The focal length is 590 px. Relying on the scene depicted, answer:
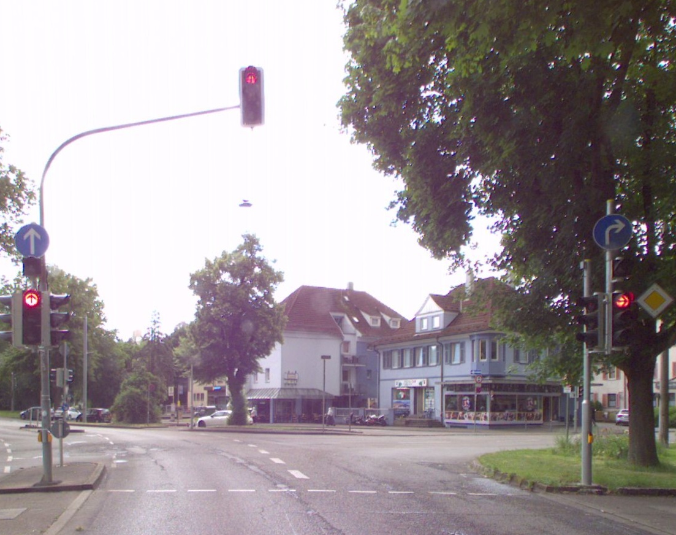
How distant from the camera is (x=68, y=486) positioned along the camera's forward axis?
9.21m

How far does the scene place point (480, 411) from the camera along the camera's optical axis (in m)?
44.4

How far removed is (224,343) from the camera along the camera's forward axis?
117 ft

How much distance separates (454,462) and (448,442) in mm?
10718

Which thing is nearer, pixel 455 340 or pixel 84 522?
pixel 84 522

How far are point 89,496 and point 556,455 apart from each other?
606 inches

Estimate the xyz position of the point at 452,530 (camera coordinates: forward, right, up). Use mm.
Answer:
(6839, 1358, -3054)

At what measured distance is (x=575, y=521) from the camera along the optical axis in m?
7.79

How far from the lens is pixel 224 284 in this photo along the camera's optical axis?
3356cm

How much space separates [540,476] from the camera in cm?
1146

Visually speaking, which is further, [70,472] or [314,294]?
[314,294]

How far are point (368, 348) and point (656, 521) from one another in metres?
54.4

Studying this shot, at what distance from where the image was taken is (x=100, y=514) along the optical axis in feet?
23.5

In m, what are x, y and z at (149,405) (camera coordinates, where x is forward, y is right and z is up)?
(38.27, -12.88, -9.03)

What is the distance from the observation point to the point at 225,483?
10503 millimetres

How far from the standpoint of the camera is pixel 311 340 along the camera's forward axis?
58011 millimetres

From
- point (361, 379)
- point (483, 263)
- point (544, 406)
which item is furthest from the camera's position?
point (361, 379)

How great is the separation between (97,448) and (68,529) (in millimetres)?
14012

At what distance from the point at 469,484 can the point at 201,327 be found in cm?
2565

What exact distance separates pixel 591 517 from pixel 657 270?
26.9 ft

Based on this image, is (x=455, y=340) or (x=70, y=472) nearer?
(x=70, y=472)

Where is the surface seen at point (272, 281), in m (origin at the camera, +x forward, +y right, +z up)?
(35.28, -4.01, -0.84)

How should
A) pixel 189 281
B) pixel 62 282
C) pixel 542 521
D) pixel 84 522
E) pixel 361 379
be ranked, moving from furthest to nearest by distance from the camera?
1. pixel 62 282
2. pixel 361 379
3. pixel 189 281
4. pixel 542 521
5. pixel 84 522
